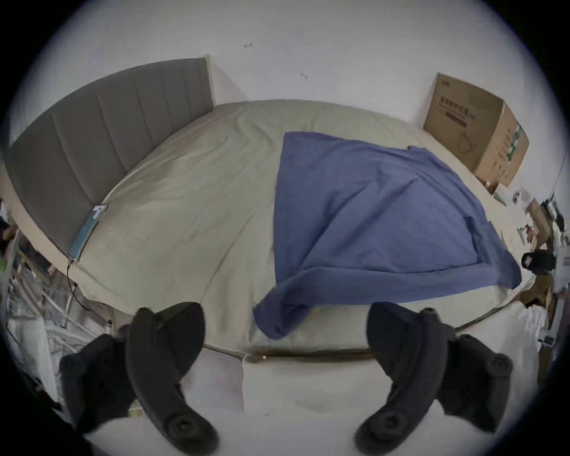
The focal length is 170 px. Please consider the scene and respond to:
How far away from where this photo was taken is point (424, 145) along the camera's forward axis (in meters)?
0.54

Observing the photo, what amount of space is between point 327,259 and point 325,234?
3.9 cm

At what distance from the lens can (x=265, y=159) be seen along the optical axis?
0.35 meters

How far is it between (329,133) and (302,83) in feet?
2.20

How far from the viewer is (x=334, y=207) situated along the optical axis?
26.1 cm

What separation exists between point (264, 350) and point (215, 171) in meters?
0.33

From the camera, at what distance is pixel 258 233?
22.7 cm

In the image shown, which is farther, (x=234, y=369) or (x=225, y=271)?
(x=225, y=271)

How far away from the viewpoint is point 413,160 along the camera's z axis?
400 mm

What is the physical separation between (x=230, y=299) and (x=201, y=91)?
41.26 inches

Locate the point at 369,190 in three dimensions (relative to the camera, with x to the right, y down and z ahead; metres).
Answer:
(0.160, -0.073, 0.293)

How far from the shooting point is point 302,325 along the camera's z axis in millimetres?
159

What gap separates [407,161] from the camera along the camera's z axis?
39.7 cm

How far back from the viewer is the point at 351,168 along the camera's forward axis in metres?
0.34

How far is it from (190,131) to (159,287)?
61.9cm

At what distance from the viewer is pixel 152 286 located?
17.0 centimetres

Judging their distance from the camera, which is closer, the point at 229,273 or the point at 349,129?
the point at 229,273

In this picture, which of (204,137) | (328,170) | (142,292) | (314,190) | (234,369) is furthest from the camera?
(204,137)

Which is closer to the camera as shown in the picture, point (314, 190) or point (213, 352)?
point (213, 352)

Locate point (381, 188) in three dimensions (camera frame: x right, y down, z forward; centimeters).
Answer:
(19.4, -8.1, 30.0)

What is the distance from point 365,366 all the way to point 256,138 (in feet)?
1.73

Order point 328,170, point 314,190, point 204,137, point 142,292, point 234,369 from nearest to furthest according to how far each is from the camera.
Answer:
point 234,369 → point 142,292 → point 314,190 → point 328,170 → point 204,137

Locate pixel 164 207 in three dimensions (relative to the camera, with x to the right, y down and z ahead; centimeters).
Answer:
(-22.3, -4.0, 26.0)
